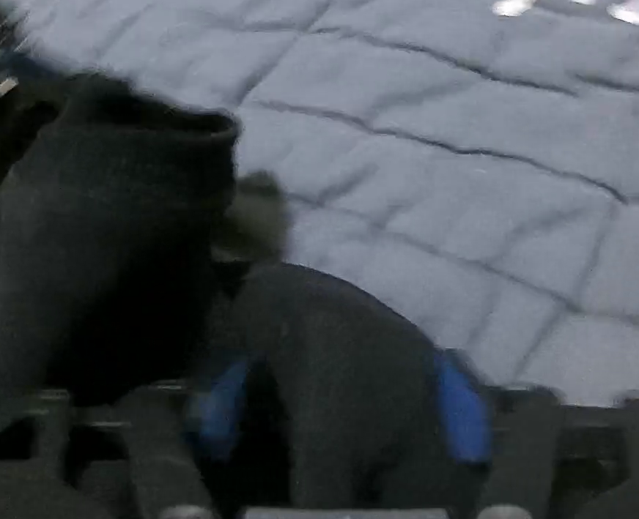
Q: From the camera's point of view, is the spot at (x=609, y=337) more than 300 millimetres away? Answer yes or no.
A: no
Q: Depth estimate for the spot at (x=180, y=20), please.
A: 290 millimetres
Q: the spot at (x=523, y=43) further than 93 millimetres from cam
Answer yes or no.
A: yes
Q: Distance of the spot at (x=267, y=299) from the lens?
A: 138 millimetres
